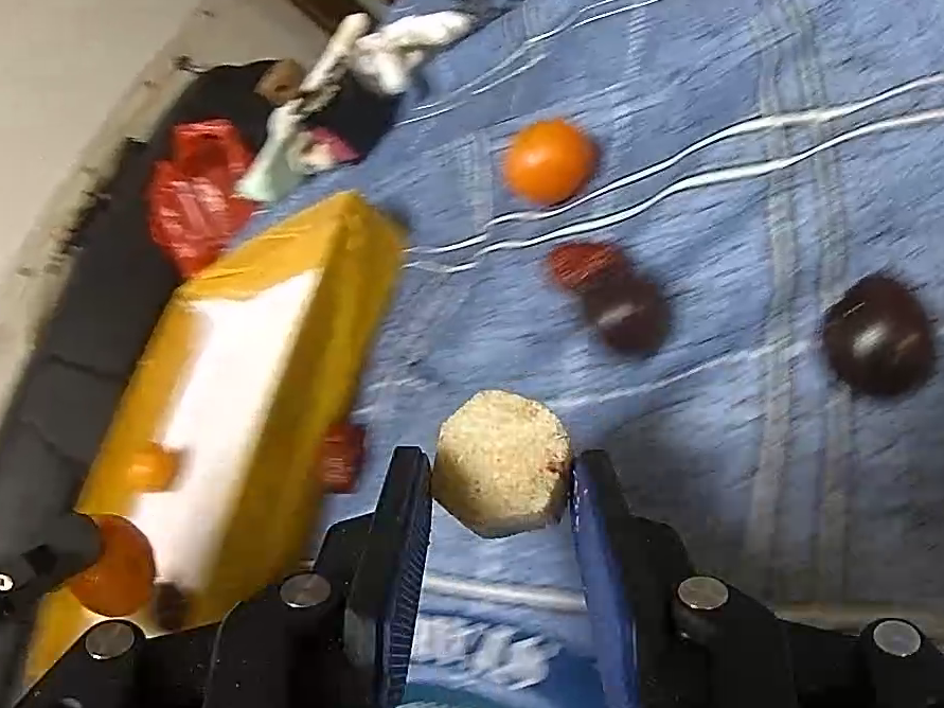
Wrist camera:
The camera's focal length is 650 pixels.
(1) Can you estimate how wide the loose orange actually is, in m? No need to be exact. Answer in a sentence.
Solution: The loose orange is roughly 0.04 m across.
(2) Which is nearer to us in this shot, the dark plum or the loose orange? Answer in a sentence.
Solution: Comparing how far the dark plum and the loose orange are from the camera, the nearer is the dark plum.
(3) What's the depth of the red date in this frame, in m? No need to be exact. Answer in a sentence.
Solution: The camera sees the red date at a depth of 0.21 m.
